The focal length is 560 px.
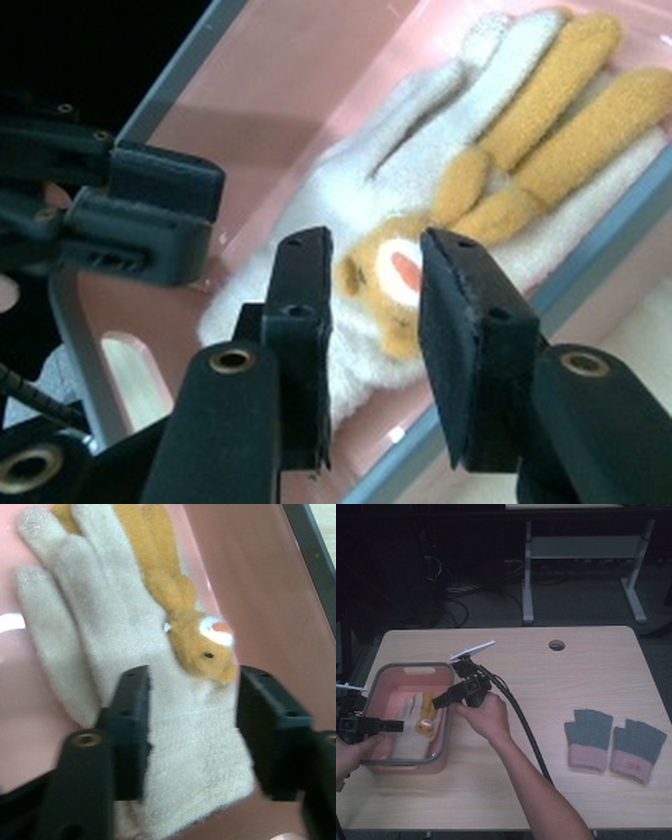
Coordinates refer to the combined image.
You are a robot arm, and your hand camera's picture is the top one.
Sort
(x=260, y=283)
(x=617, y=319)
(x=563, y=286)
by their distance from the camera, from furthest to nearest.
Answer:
(x=260, y=283), (x=617, y=319), (x=563, y=286)

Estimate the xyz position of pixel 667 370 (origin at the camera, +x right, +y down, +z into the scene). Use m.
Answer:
(0.105, 0.037, 0.179)

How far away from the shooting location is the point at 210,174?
0.20 metres

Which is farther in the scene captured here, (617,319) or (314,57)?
(314,57)

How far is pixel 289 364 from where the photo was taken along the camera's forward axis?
74 mm

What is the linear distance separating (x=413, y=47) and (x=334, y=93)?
4.6 centimetres

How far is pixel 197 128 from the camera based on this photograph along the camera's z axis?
0.26 m

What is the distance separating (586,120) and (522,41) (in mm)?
41

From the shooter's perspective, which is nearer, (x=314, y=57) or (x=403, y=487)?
(x=403, y=487)

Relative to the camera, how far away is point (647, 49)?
8.22 inches

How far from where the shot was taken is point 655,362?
0.597ft

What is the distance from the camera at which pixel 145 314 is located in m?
0.27

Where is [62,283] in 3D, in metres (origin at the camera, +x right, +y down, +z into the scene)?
(-0.123, 0.014, 0.244)

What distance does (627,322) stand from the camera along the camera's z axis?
0.622 ft

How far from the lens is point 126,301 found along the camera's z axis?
263mm

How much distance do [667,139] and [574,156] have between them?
32mm
